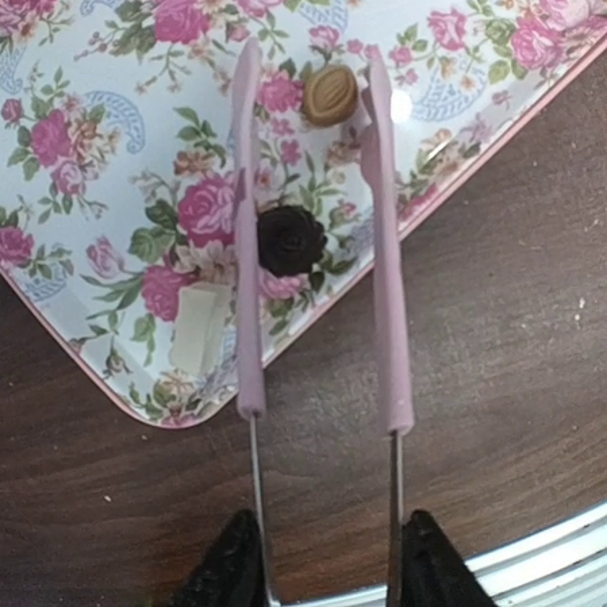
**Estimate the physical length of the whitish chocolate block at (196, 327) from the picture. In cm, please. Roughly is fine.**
4cm

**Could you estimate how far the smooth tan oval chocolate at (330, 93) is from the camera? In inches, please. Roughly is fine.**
6in

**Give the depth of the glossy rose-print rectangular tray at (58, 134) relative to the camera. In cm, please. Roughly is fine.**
17cm

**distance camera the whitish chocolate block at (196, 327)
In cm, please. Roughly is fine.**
17cm

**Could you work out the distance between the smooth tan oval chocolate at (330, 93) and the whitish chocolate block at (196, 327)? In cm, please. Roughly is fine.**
10cm

